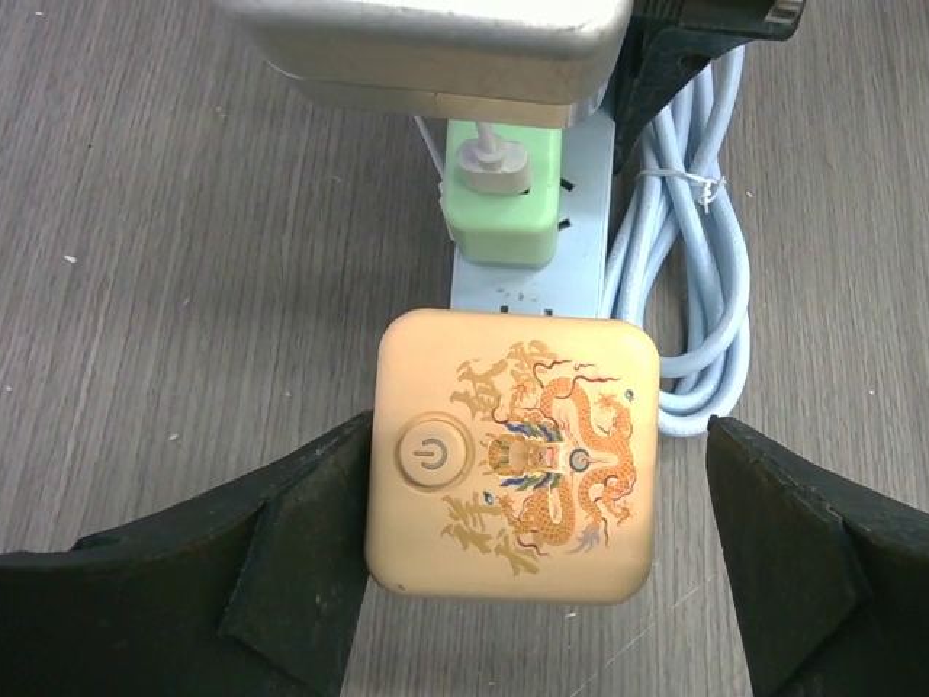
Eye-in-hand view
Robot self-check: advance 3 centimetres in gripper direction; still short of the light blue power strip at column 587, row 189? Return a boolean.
True

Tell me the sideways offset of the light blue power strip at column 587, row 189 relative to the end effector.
Right: 1.0 centimetres

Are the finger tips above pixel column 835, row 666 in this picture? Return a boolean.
True

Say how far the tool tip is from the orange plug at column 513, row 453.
4.3 centimetres

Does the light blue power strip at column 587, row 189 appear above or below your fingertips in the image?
Above

